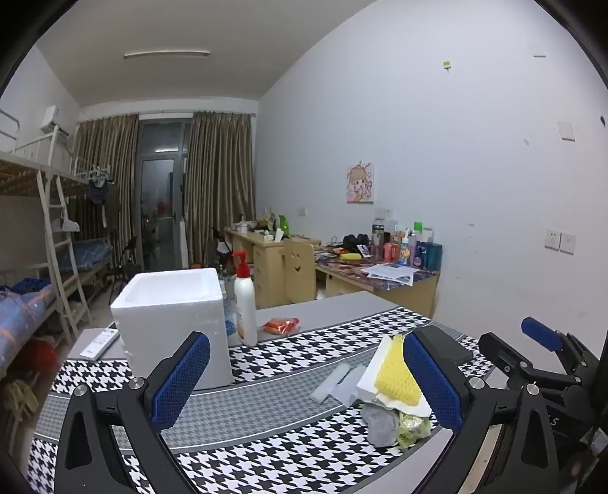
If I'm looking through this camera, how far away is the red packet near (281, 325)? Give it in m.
0.523 m

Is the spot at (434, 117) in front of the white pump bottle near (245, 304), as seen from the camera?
No

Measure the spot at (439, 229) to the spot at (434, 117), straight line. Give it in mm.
689 mm

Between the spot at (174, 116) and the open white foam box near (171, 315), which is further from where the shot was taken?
The spot at (174, 116)

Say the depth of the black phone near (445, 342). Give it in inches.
17.6 in

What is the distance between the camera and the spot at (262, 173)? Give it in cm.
350.6 cm

